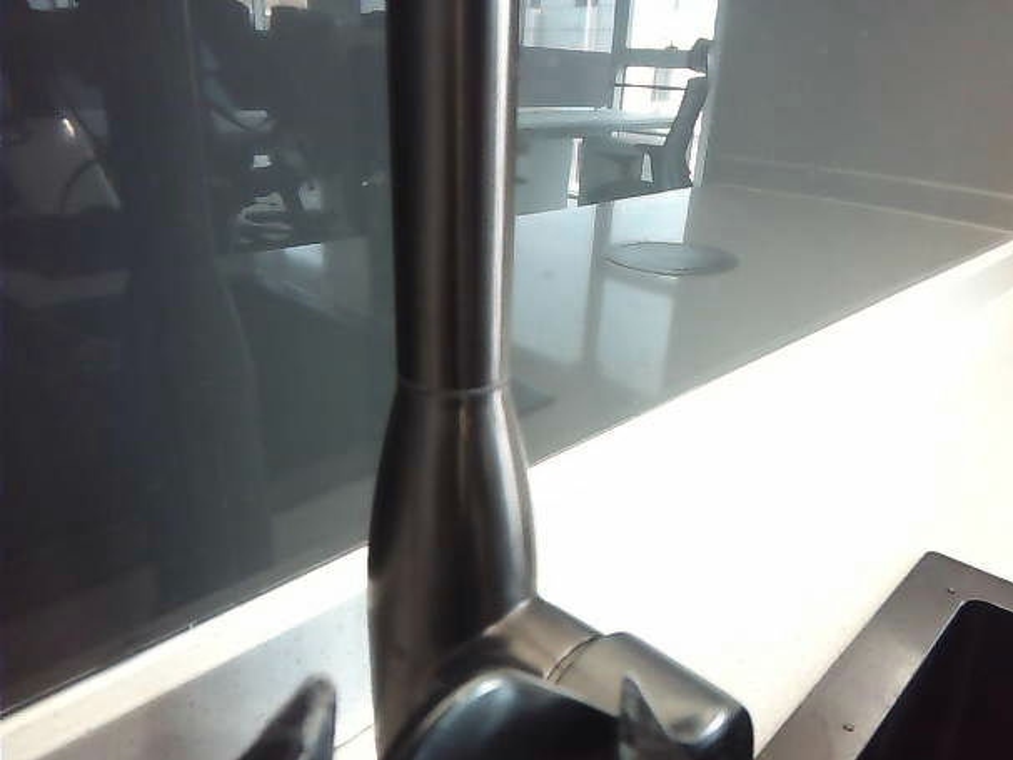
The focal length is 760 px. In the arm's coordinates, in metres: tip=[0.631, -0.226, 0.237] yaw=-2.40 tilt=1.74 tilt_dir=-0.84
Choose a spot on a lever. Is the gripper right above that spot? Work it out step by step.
Lever: at (568, 720)
Going straight down, the gripper lands at: (474, 706)
Gap right in the image: about 0.012 m
Gap up in the image: about 0.004 m
Image right, in the arm's axes = (cos(yaw), sin(yaw)) = (cos(-2.40), sin(-2.40)) = (-0.737, -0.675)
Image up, in the arm's axes = (-sin(yaw), cos(yaw)) = (0.675, -0.737)
Move = gap right * image right + gap up * image up = 0.012 * (-0.737, -0.675) + 0.004 * (0.675, -0.737) = (-0.006, -0.011) m
Goal = tip + move = (0.631, -0.226) + (-0.006, -0.011) = (0.625, -0.237) m
Distance to move = sqrt((-0.006)^2 + (-0.011)^2) = 0.013 m
Lined up (within 0.02 m)? 0.013 < 0.02, so yes
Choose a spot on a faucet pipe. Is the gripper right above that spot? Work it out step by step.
Faucet pipe: at (448, 334)
Going straight down, the gripper lands at: (474, 706)
Gap right in the image: about -0.011 m
Gap up in the image: about 0.074 m
Image right, in the arm's axes = (cos(yaw), sin(yaw)) = (cos(-2.40), sin(-2.40)) = (-0.737, -0.675)
Image up, in the arm's axes = (-sin(yaw), cos(yaw)) = (0.675, -0.737)
Move = gap right * image right + gap up * image up = -0.011 * (-0.737, -0.675) + 0.074 * (0.675, -0.737) = (0.058, -0.047) m
Goal = tip + move = (0.631, -0.226) + (0.058, -0.047) = (0.689, -0.273) m
Distance to move = sqrt(0.058^2 + (-0.047)^2) = 0.075 m
Lined up (within 0.02 m)? 0.075 >= 0.02, so no
